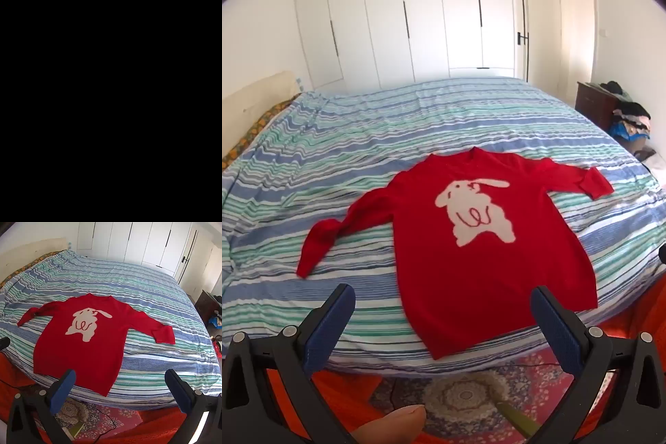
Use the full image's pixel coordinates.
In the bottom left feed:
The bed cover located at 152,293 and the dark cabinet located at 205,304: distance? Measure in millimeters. approximately 1458mm
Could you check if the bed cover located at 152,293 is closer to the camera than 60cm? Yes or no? no
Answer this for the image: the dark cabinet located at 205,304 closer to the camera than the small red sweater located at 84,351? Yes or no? no
